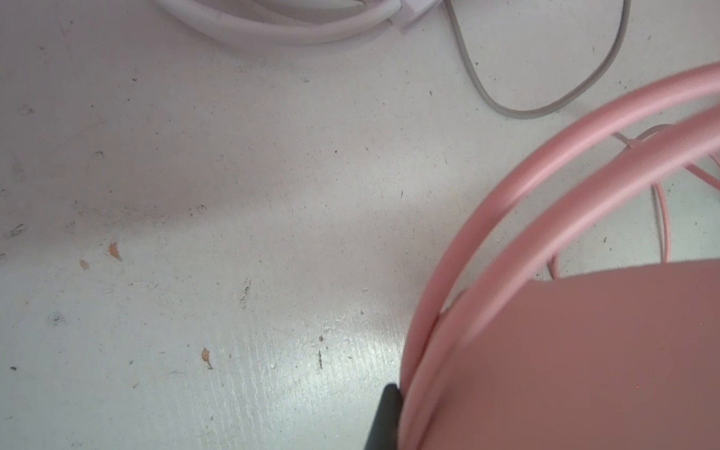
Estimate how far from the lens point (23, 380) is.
Estimated at 7.0 inches.
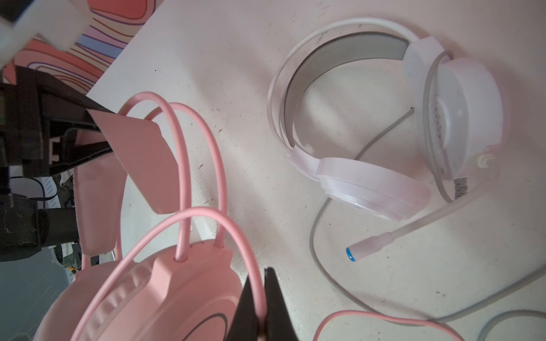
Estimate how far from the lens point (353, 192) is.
Estimated at 6.4 inches.
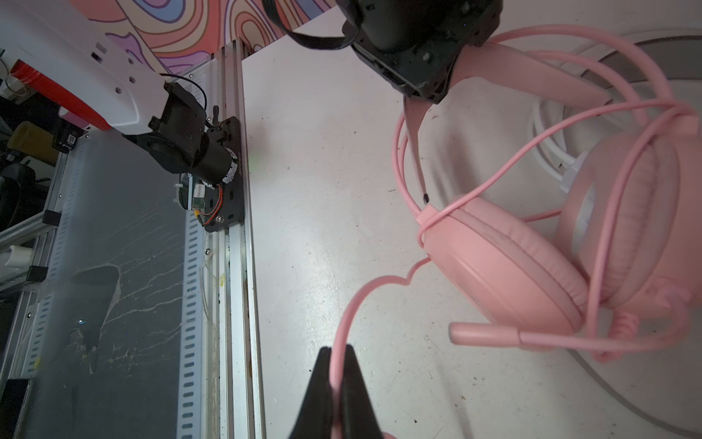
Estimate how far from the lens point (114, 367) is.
Estimated at 15.1 inches.
